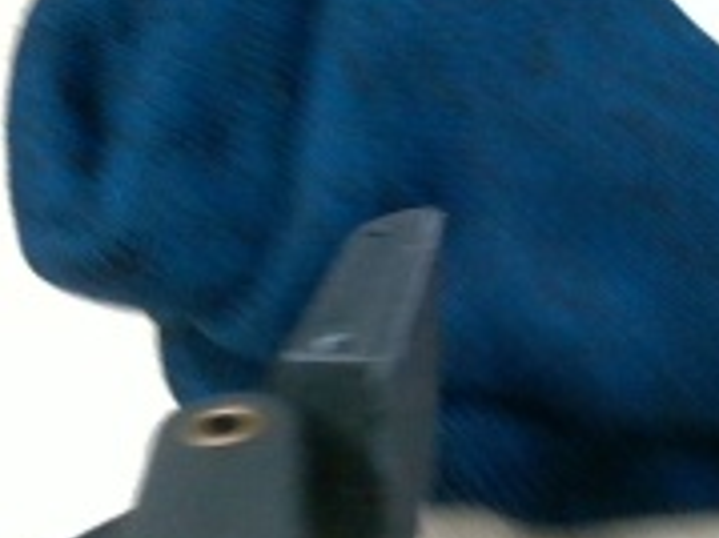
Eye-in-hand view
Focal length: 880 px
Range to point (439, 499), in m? 0.125 metres
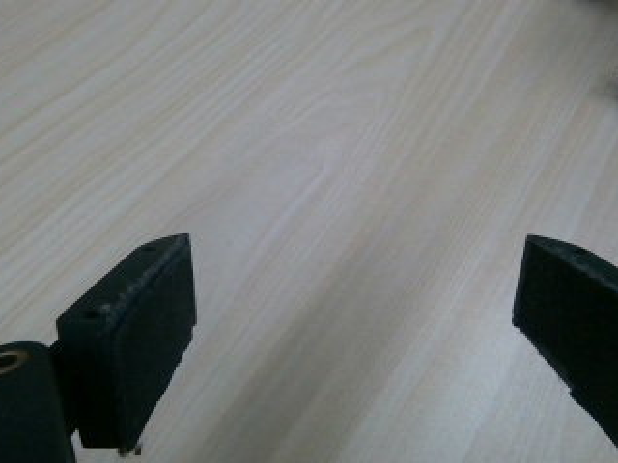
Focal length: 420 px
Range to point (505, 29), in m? 0.269 metres
